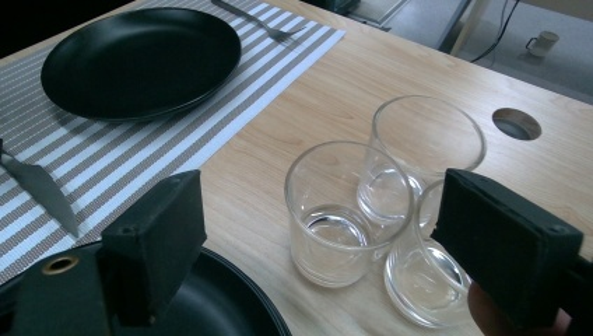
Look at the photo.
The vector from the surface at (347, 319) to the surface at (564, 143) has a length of 293 millimetres.
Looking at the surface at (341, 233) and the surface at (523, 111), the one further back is the surface at (523, 111).
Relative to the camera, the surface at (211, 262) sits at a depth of 194 millimetres.
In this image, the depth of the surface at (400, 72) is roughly 379 millimetres.
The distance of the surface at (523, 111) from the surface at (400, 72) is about 143 millimetres.
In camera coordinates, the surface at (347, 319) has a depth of 209 millimetres.
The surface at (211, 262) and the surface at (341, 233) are 103 millimetres apart.
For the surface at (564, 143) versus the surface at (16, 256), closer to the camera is the surface at (16, 256).
